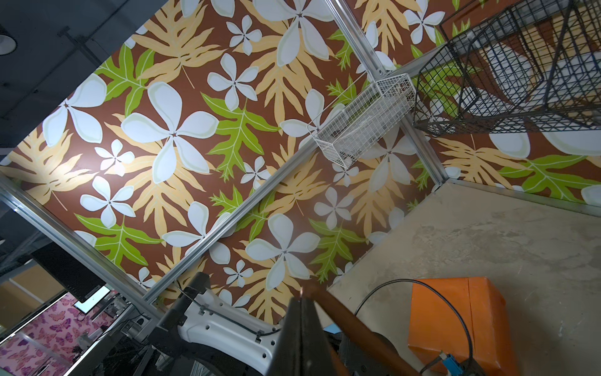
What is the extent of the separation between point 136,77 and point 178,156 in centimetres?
22.4

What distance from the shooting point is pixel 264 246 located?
0.74 metres

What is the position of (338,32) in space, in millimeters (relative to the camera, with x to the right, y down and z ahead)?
(123, -449, 657)

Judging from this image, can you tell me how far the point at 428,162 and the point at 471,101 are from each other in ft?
1.17

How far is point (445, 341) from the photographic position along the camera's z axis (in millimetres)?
352

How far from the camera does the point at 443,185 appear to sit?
0.73 metres

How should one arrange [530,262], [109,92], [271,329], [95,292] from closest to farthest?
1. [271,329]
2. [530,262]
3. [109,92]
4. [95,292]

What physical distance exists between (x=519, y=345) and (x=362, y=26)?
75.7cm

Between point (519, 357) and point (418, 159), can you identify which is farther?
point (418, 159)

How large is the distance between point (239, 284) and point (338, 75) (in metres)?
0.75

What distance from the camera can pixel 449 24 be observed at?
41.6cm

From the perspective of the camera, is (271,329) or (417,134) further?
(417,134)

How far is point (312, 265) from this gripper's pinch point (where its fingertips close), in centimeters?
73.3

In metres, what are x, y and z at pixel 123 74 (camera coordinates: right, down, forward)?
(-0.485, -0.290, 0.581)

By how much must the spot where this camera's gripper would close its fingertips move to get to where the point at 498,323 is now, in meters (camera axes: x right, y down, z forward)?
(0.318, 0.152, 0.241)

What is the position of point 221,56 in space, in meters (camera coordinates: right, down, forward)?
(-0.227, -0.354, 0.613)

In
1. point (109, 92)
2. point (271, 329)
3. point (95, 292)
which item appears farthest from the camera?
point (95, 292)

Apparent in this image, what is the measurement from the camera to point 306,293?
0.353 ft

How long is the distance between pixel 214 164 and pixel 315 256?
466 millimetres

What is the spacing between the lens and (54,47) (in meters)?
2.49

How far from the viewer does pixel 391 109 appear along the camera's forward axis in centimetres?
55.6

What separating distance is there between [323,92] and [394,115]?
0.24 meters

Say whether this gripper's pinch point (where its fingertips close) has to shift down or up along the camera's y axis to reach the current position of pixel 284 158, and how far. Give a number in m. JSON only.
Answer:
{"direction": "up", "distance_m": 0.139}

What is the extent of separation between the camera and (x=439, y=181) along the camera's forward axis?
780 mm

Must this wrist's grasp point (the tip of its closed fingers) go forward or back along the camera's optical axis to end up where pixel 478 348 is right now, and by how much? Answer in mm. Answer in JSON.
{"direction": "forward", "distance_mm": 223}

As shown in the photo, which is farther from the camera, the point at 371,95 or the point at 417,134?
the point at 417,134

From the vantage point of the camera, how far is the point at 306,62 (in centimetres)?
65.6
